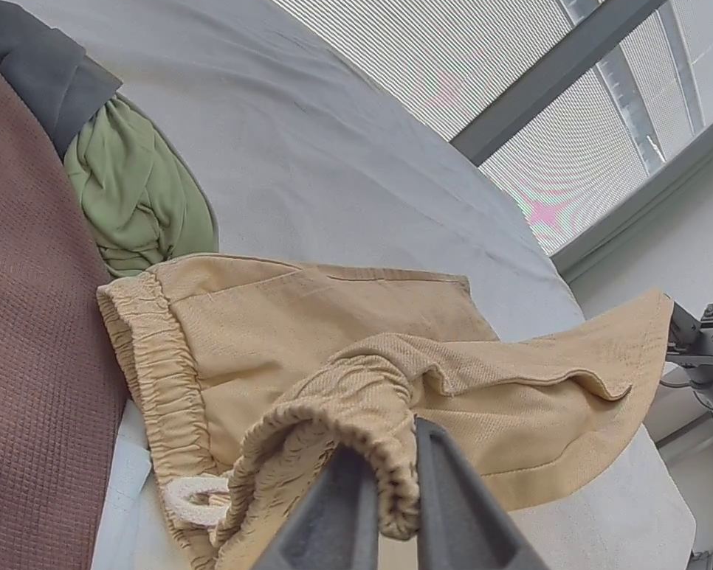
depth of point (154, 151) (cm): 24
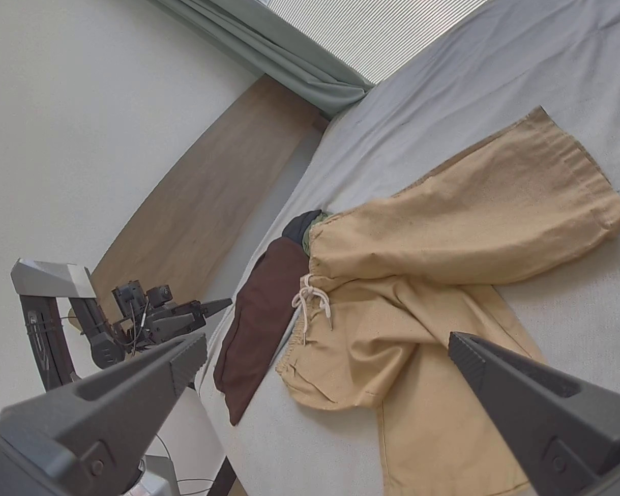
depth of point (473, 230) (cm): 27
